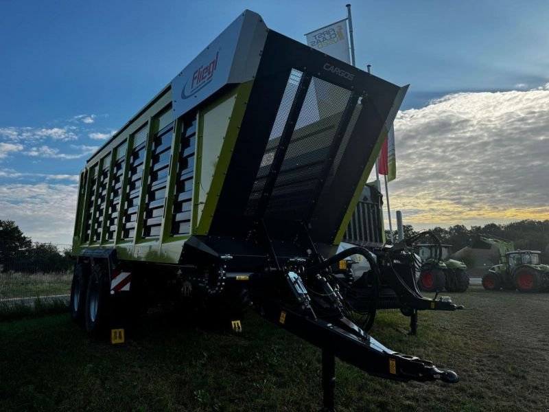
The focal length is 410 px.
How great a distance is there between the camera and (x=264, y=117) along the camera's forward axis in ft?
11.8

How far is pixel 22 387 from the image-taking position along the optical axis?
154 inches

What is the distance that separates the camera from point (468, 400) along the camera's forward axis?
377 centimetres

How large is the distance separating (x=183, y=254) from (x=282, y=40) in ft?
6.73

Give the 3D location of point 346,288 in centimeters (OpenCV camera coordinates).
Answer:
(68, 78, 383)

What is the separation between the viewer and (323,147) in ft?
13.7

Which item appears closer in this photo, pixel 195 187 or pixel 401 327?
pixel 195 187

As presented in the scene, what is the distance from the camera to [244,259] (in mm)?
3738

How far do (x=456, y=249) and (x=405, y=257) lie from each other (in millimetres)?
45281

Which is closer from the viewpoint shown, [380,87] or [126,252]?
[380,87]

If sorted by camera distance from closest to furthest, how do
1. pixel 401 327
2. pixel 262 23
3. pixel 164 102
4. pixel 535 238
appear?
pixel 262 23
pixel 164 102
pixel 401 327
pixel 535 238

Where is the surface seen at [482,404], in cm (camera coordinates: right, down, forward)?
(189, 180, 369)

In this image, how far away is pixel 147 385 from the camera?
4.02 meters

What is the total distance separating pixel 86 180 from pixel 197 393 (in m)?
5.74

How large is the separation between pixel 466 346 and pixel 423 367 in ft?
13.0

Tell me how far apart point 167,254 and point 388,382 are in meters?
2.58

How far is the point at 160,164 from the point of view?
4734 mm

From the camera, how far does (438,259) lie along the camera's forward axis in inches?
146

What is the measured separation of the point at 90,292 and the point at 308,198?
3.90 m

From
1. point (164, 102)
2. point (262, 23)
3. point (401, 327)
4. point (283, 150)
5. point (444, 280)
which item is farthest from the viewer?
point (444, 280)

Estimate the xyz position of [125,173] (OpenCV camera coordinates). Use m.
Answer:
(-2.09, -0.46, 5.71)

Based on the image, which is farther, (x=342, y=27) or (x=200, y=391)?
(x=342, y=27)

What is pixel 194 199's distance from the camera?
12.3 feet
